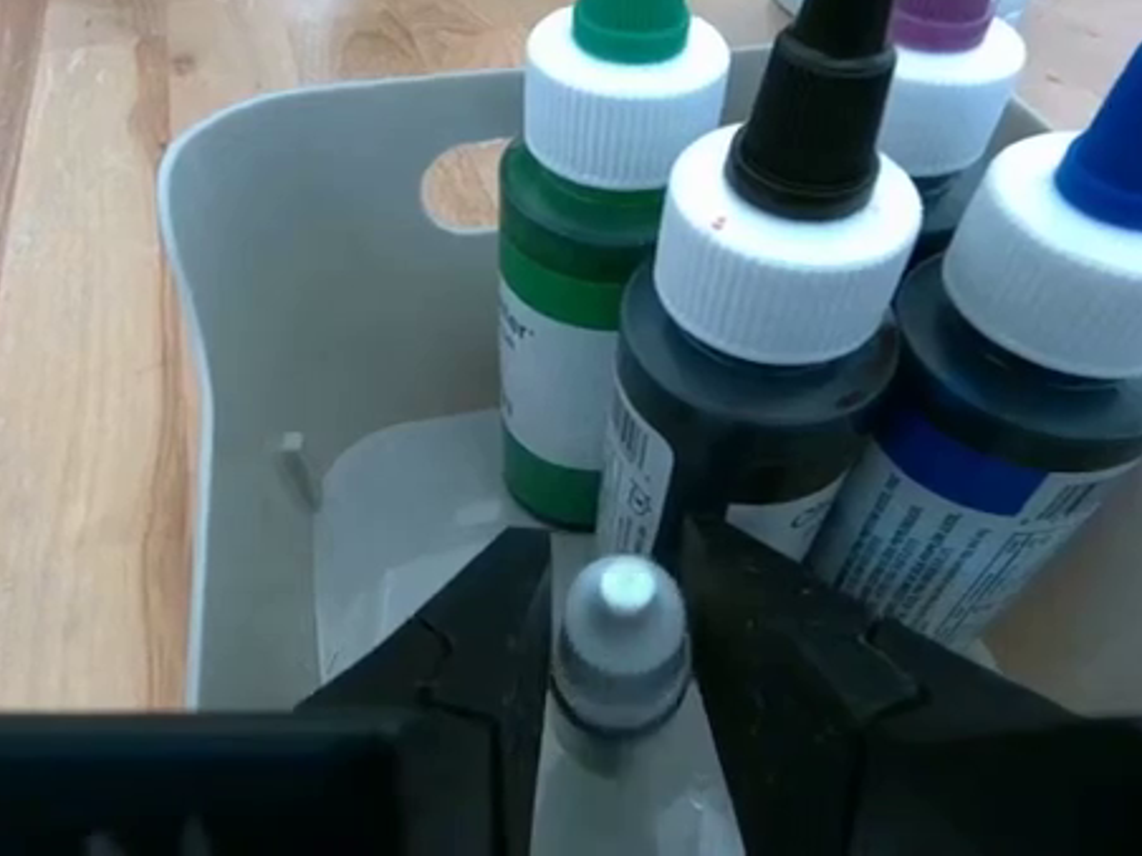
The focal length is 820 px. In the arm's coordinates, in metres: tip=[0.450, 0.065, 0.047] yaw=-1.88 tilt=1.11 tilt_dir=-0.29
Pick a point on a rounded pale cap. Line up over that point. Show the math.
Rounded pale cap: pixel (612, 609)
Going straight down, the gripper lands at: (606, 709)
Offset right in the image ≈ -0.002 m
Offset up in the image ≈ -0.016 m (as if seen from straight overhead; perspective puts the point's pixel above the landing spot)
Image right, in the arm's axes = (cos(yaw), sin(yaw)) = (cos(-1.88), sin(-1.88)) = (-0.304, -0.953)
Image up, in the arm's axes = (-sin(yaw), cos(yaw)) = (0.953, -0.304)
Move = offset right · image right + offset up · image up = -0.002 · (-0.304, -0.953) + (-0.016) · (0.953, -0.304) = (-0.015, 0.007) m
Goal = tip + move = (0.450, 0.065) + (-0.015, 0.007) = (0.435, 0.072) m
Distance to move = √((-0.015)² + 0.007²) = 0.017 m
Lined up to begin with (within 0.02 m)? 0.017 < 0.02, so yes
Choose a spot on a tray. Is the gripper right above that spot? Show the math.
Tray: pixel (236, 304)
Going straight down, the gripper lands at: (606, 709)
Offset right in the image ≈ -0.064 m
Offset up in the image ≈ 0.048 m
Image right, in the arm's axes = (cos(yaw), sin(yaw)) = (cos(-1.88), sin(-1.88)) = (-0.304, -0.953)
Image up, in the arm's axes = (-sin(yaw), cos(yaw)) = (0.953, -0.304)
Move = offset right · image right + offset up · image up = -0.064 · (-0.304, -0.953) + 0.048 · (0.953, -0.304) = (0.065, 0.046) m
Goal = tip + move = (0.450, 0.065) + (0.065, 0.046) = (0.515, 0.111) m
Distance to move = √(0.065² + 0.046²) = 0.080 m
Lined up (within 0.02 m)? 0.080 ≥ 0.02, so no
